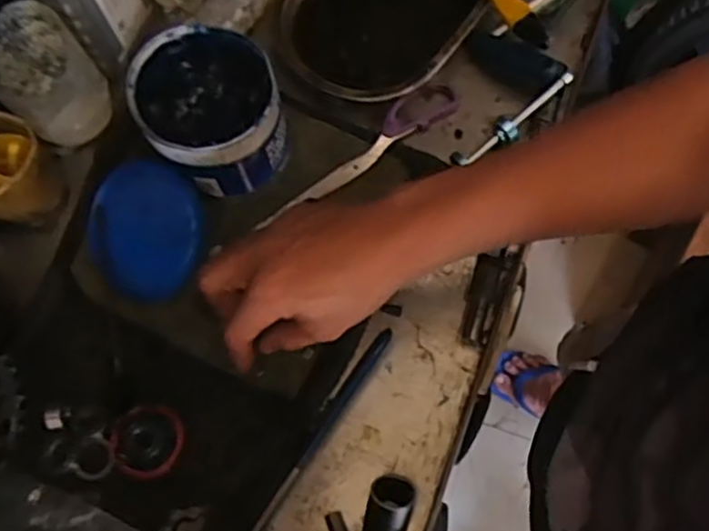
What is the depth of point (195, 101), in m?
0.495
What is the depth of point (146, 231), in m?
0.536
